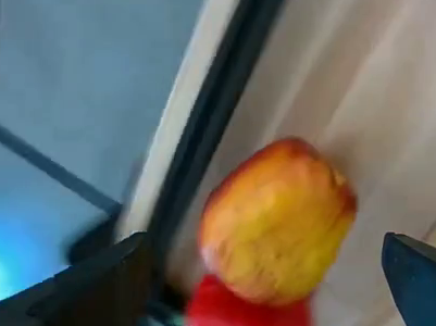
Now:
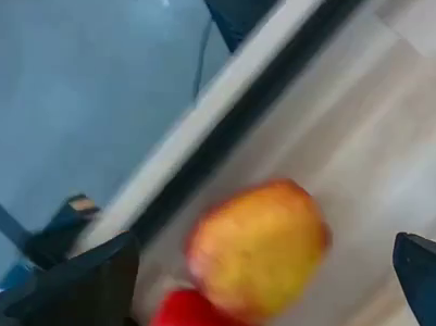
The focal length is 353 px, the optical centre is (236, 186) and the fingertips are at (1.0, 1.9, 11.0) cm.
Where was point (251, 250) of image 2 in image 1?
[257, 238]
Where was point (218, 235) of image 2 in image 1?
[218, 229]
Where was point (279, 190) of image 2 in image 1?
[276, 161]
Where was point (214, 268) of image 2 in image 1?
[224, 263]
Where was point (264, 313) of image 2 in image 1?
[294, 294]
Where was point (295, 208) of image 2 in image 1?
[298, 178]
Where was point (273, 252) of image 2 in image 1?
[284, 235]
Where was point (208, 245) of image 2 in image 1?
[212, 240]
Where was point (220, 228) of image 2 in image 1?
[220, 219]
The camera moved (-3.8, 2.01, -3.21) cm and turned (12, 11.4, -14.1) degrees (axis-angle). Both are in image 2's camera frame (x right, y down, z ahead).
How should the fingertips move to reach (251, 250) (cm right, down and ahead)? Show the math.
In image 1: (257, 238)
Lens distortion: small
Without the rotation = (257, 238) rotated by (-12, -11.4, 14.1) degrees = (162, 313)
Shift in x = 162 − 251 = -89 px
Pixels from centre = 162 − 236 = -74 px
Depth = (focal length × move right − pixels from centre × move ahead) / shift = (353 × (-3.8) − (-74) × (-3.21)) / (-89) = (-1341.4 − 237.54) / (-89) = -1578.94 / (-89) = 17.7 cm
Right of the camera = (x − centre x) × depth / focal length = (251 − 236) × 17.7 / 353 = 0.8 cm
Down from the camera = (y − centre y) × depth / focal length = (250 − 186) × 17.7 / 353 = 3.2 cm
Offset = (right, down, depth) − fingertips = (0.8, 3.2, 17.7) − (1.0, 1.9, 11.0) = (-0.2, 1.3, 6.7) cm
If I closed now, would that point be between the fingertips? no
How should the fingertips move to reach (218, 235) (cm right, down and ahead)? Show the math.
In image 1: (218, 229)
Lens distortion: small
Without the rotation = (218, 229) rotated by (-12, -11.4, 14.1) degrees = (123, 294)
Shift in x = 123 − 218 = -95 px
Pixels from centre = 123 − 236 = -113 px
Depth = (focal length × move right − pixels from centre × move ahead) / shift = (353 × (-3.8) − (-113) × (-3.21)) / (-95) = (-1341.4 − 362.73) / (-95) = -1704.13 / (-95) = 17.9 cm
Right of the camera = (x − centre x) × depth / focal length = (218 − 236) × 17.9 / 353 = -0.9 cm
Down from the camera = (y − centre y) × depth / focal length = (235 − 186) × 17.9 / 353 = 2.5 cm
Offset = (right, down, depth) − fingertips = (-0.9, 2.5, 17.9) − (1.0, 1.9, 11.0) = (-1.9, 0.6, 6.9) cm
If I closed now, would that point be between the fingertips? no
